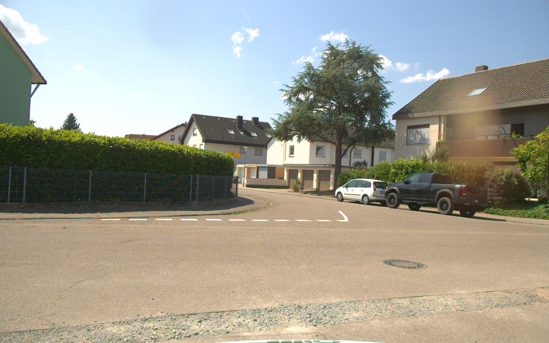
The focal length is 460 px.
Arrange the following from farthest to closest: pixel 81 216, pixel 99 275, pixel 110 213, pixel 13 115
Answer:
pixel 13 115 → pixel 110 213 → pixel 81 216 → pixel 99 275

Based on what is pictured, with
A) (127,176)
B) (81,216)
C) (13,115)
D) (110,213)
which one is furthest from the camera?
(13,115)

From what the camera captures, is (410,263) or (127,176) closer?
(410,263)

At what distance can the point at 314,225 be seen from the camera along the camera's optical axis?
13357 millimetres

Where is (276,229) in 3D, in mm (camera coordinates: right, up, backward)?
(-61, -1522, -12214)

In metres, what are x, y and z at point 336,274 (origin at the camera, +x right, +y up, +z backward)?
(0.85, -1.51, -6.91)

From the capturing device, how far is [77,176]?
15.8 m

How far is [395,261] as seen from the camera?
844cm

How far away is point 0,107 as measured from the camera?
25.6m

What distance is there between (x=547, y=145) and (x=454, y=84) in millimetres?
16496

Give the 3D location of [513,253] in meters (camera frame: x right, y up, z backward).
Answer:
(4.96, -1.72, -9.78)

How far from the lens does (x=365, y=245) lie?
31.8 feet

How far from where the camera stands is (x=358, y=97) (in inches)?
1466

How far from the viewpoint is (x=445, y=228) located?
14617 mm

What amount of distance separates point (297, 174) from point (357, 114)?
43.4 feet

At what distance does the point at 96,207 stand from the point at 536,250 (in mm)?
13429

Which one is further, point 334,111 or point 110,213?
point 334,111

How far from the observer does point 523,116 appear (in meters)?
31.5

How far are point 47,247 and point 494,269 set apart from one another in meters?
7.70

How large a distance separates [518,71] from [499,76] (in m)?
1.38

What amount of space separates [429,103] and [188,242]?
33.5 metres

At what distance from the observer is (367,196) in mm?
29415

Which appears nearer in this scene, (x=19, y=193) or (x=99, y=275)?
(x=99, y=275)
